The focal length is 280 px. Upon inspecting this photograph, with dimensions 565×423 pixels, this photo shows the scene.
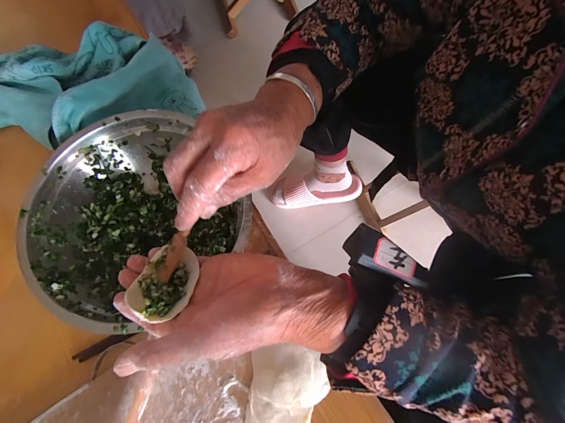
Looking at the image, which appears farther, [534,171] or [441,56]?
[441,56]

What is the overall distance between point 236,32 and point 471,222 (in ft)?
3.477

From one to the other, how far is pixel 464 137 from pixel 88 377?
0.451 meters

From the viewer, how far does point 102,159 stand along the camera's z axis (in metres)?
0.347

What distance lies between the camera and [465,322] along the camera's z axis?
8.12 inches

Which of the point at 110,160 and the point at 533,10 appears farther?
the point at 110,160

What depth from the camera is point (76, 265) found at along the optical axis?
31.4 centimetres

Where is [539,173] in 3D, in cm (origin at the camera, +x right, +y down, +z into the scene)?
(16.1, -2.4, 17.3)

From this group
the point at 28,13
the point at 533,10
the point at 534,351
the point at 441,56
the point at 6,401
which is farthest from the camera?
the point at 28,13

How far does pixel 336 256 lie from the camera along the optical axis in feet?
2.644

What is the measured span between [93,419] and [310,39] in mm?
434

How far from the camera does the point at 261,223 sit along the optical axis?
358mm

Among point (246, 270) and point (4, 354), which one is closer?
point (246, 270)

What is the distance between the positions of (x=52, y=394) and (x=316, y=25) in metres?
0.477

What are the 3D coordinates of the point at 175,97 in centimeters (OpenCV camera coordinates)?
(-15.3, -16.1, 39.2)

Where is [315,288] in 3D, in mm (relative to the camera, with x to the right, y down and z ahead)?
(25, 57, 205)

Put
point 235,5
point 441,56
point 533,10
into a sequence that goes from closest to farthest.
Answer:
1. point 533,10
2. point 441,56
3. point 235,5

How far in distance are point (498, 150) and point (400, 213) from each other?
0.557m

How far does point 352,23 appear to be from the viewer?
280mm

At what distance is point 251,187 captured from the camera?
0.225 m

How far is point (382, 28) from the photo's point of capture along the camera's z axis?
0.276 m

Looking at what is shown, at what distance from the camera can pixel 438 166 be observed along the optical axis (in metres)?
0.282

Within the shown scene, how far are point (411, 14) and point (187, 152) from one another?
9.17 inches
